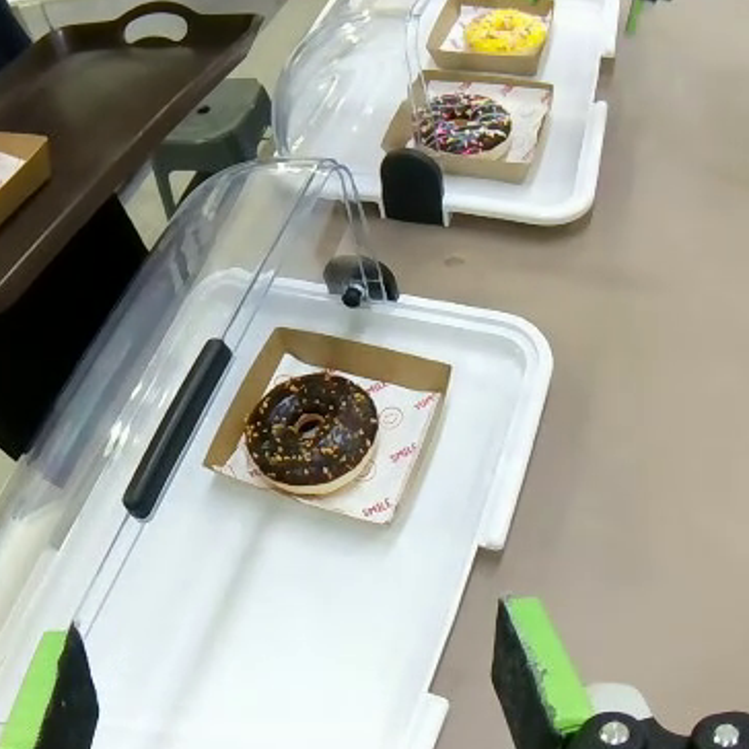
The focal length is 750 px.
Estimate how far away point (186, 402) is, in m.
0.338
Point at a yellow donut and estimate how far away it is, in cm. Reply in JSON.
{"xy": [505, 31], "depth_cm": 71.7}
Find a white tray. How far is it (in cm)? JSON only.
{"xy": [266, 630], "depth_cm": 46.8}
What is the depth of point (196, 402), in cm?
34.3
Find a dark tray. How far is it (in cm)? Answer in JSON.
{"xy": [105, 95], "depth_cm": 61.1}
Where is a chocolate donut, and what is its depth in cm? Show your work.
Location: (311, 433)
Edge pixels: (245, 434), (377, 434)
Size in the image = 377 - 245 = 132 px
Real size: about 9.2 cm
Distance from the camera = focal length * real size / size in the image = 750 * 9.2 / 132 = 52.3 cm
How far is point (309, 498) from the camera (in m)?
0.494
